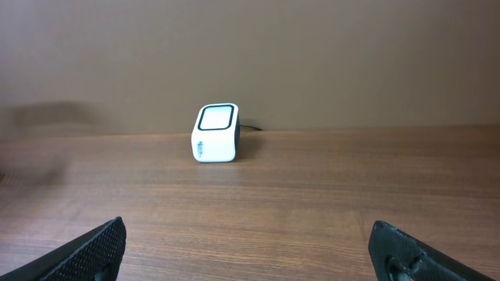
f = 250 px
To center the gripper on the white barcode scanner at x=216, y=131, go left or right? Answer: Left
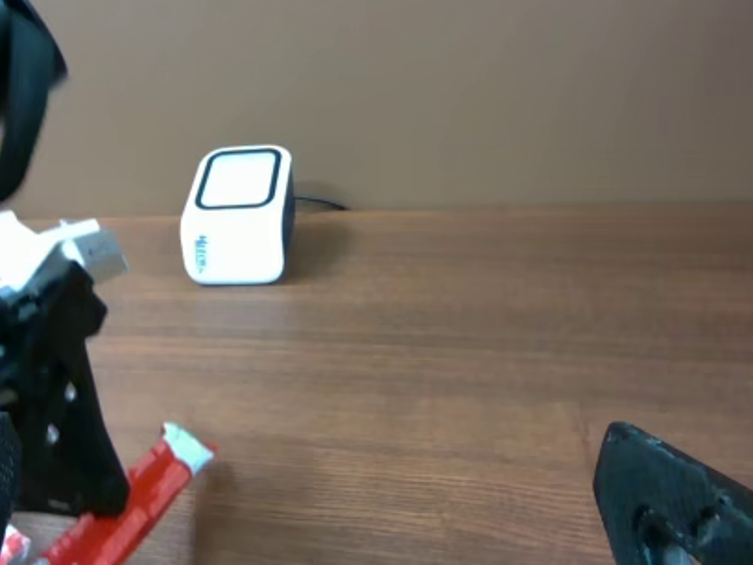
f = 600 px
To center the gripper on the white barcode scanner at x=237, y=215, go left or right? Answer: Left
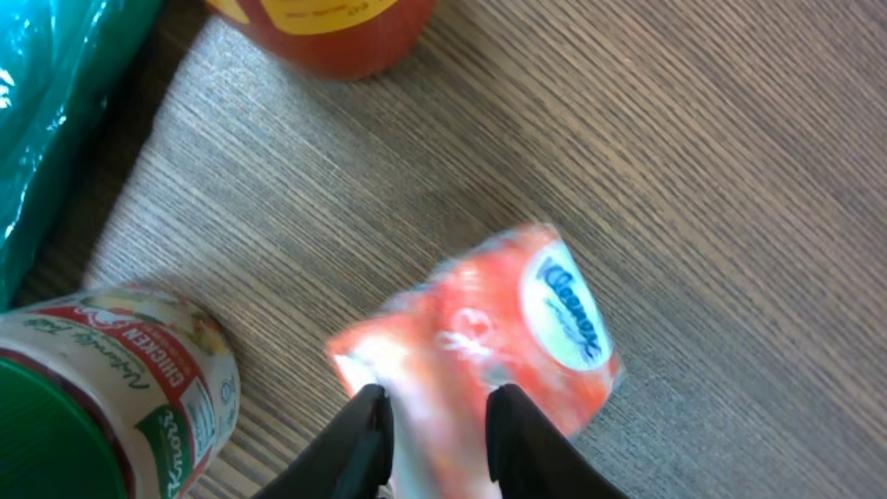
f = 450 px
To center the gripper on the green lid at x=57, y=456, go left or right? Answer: Left
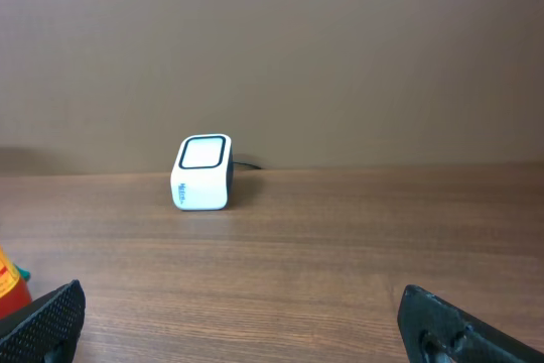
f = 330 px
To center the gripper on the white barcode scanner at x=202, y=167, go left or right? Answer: Left
